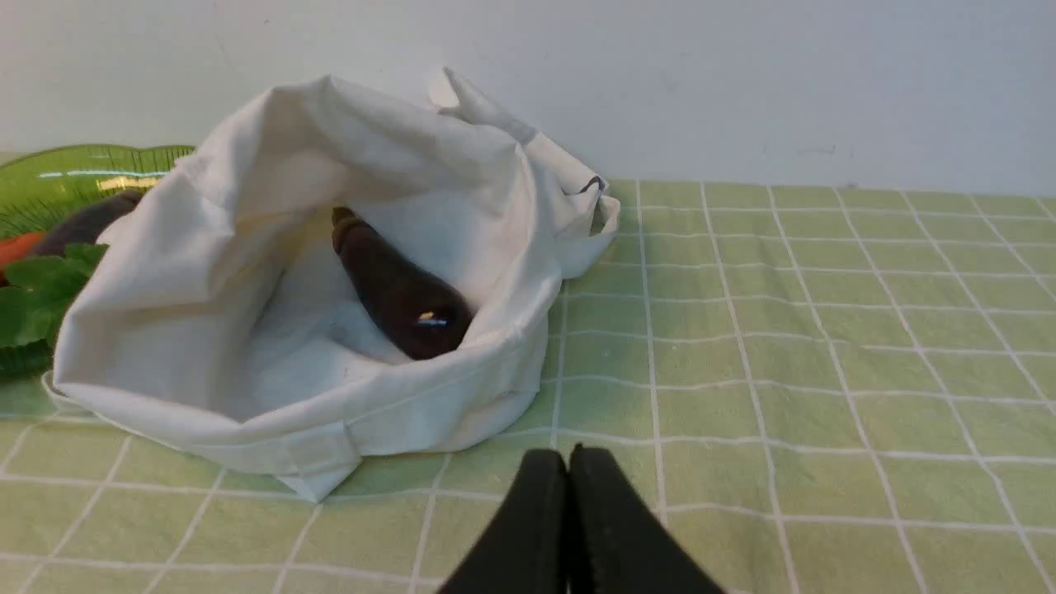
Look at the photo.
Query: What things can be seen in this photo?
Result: A white cloth bag with a dark eggplant-like item inside, a green container with dark, red and leafy items, a green cloth with white lines, a pale wall and the dark gripper tips.
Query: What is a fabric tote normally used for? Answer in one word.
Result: Carrying
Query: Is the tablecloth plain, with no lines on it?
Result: No, it has white lines.
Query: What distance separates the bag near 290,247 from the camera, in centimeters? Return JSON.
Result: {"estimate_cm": 41.5}
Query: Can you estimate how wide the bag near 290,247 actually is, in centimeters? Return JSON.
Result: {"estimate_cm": 18.5}
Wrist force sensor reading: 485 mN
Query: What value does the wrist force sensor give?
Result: 485 mN
